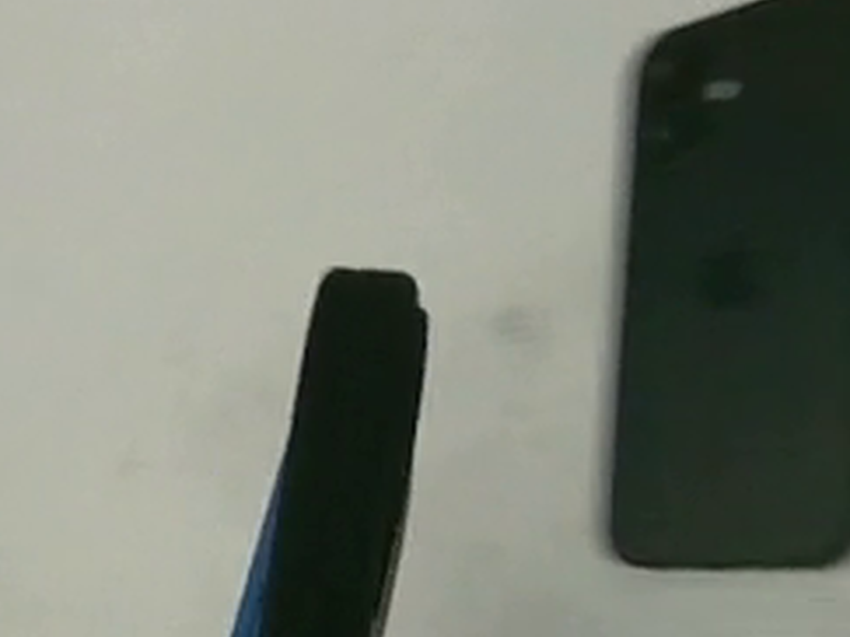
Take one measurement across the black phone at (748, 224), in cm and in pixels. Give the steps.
Actual size ≈ 12.7 cm
Edges: (738, 565), (756, 1)
Size in the image = √((756 − 738)² + (565 − 1)²) = 564 px
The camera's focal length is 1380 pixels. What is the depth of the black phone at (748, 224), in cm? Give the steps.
Distance from the camera = focal length × actual size / size in the image = 1380 × 12.7 / 564 = 31.1 cm
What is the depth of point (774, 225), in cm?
30.6
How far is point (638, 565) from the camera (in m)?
0.343
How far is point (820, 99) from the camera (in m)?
0.296
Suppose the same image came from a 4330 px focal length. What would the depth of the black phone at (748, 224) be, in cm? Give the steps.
Distance from the camera = focal length × actual size / size in the image = 4330 × 12.7 / 564 = 97.5 cm
